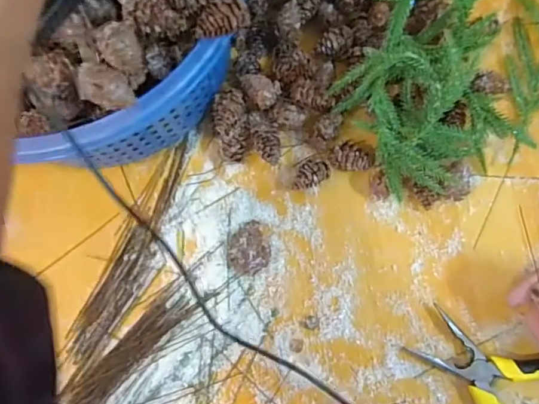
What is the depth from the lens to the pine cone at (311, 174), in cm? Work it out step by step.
Edge pixels: (293, 174), (330, 174)
True size across the view ≈ 3.1 cm
Apparent size = 330 − 293 = 37 px
Focal length ≈ 470 px
Depth = focal length × true size / apparent size = 470 × 3.1 / 37 = 39.4 cm
